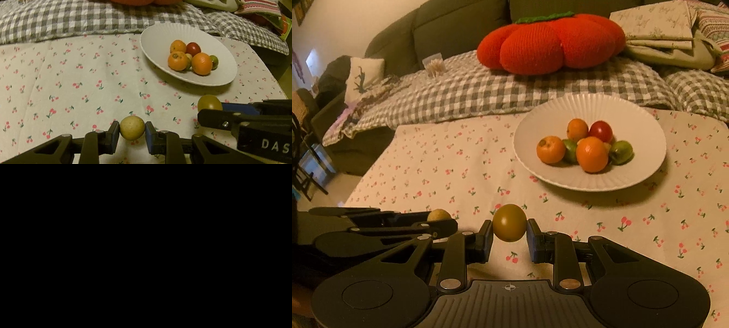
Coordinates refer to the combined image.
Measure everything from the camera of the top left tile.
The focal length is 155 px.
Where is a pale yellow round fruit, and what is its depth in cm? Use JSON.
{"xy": [132, 128], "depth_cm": 14.2}
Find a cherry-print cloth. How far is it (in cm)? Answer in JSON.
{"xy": [72, 78], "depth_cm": 26.2}
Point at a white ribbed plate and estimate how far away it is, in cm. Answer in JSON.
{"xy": [155, 43], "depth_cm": 31.2}
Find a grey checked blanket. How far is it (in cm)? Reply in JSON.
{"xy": [52, 16], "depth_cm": 32.4}
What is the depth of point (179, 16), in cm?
39.2
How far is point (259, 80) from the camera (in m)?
0.304
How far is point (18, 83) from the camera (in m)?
0.241
